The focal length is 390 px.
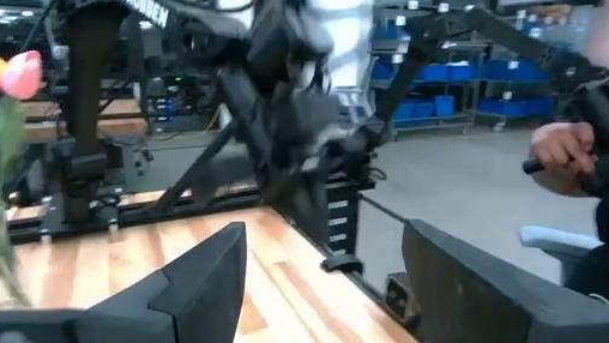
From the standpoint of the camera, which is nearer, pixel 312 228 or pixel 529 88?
pixel 312 228

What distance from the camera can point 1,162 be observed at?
1.331 ft

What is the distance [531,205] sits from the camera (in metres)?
3.149

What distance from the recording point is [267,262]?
24.02 inches

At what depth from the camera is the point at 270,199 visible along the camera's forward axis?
36.6 cm

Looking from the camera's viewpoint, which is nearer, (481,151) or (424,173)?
(424,173)

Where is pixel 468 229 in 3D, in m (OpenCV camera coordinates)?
(1.131, 0.403, 2.716)

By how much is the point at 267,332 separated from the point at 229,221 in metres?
0.329

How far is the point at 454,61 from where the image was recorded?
17.670 ft

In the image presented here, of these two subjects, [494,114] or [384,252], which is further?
[494,114]

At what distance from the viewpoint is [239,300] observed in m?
0.095

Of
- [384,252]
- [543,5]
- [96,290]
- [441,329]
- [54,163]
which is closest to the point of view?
[441,329]

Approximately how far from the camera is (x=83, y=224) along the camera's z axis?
67.7 centimetres

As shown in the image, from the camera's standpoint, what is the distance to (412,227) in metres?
0.101

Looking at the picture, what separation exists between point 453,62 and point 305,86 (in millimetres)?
5585

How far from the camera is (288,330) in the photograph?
1.503 ft

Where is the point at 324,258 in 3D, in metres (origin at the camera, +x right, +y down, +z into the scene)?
(0.031, 0.139, 0.623)

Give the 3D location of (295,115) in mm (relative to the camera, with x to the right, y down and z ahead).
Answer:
(-8, -50, 348)

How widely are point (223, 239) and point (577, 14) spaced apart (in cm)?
614.3

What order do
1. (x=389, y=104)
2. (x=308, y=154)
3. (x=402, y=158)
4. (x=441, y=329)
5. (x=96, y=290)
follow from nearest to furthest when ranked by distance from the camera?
(x=441, y=329), (x=308, y=154), (x=96, y=290), (x=389, y=104), (x=402, y=158)

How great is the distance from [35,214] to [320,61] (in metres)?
0.689

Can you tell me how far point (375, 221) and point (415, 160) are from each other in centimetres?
178.4

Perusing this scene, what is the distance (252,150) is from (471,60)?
579.7 centimetres
